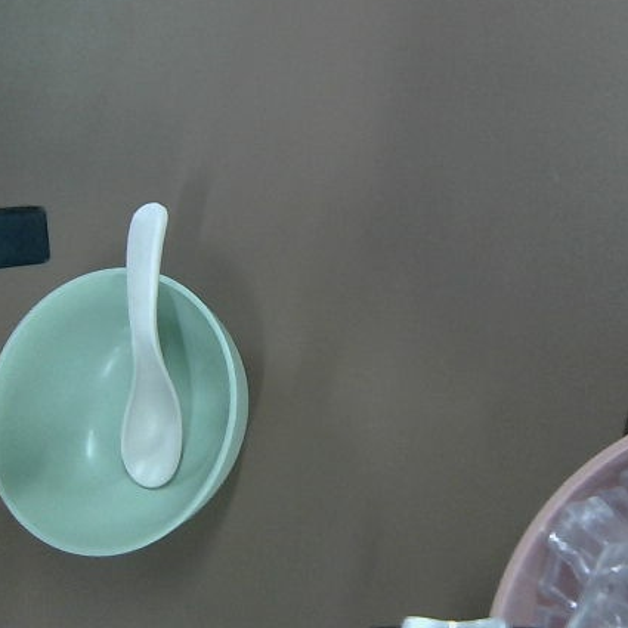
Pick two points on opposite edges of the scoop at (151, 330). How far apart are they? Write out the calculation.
True span: about 15.1 cm
Endpoints: (151, 203), (151, 486)
Span in pixels = 486 - 203 = 283 px
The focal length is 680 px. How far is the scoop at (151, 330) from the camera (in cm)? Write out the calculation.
Depth = focal length * true span / span in pixels = 680 * 15.1 / 283 = 36.3 cm
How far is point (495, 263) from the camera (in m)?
0.356
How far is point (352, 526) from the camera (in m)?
0.344
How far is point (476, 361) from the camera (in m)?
0.348
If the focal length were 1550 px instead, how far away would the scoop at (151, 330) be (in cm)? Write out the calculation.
Depth = focal length * true span / span in pixels = 1550 * 15.1 / 283 = 82.7 cm
